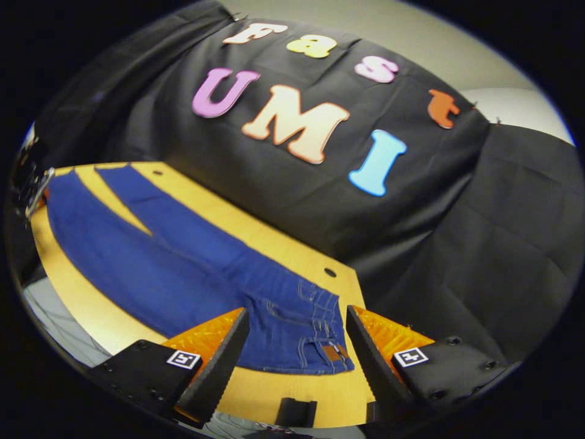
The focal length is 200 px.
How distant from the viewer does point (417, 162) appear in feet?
2.31

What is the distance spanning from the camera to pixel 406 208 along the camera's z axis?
2.482 feet

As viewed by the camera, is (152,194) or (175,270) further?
(152,194)

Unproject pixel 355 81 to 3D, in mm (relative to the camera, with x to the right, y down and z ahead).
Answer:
(274, -709, 633)

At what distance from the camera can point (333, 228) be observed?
799 mm

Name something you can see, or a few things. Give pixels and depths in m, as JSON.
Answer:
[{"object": "jeans", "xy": [164, 263], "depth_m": 0.315}, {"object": "waist", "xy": [331, 327], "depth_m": 0.378}]

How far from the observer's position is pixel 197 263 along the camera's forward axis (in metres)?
0.37

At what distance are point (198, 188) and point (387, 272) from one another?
1027mm

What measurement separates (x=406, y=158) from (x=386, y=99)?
33.2cm

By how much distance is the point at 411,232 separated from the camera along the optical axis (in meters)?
0.81

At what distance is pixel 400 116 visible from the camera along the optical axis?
66.5cm

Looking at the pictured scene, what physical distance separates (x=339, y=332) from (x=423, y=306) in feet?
1.88

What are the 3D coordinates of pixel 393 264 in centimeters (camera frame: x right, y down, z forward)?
(49.9, 25.0, 85.2)

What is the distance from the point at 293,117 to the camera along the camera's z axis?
683 mm

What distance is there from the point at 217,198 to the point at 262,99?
0.54 metres

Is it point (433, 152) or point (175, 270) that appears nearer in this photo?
point (175, 270)

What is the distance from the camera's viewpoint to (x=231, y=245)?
1.669 feet
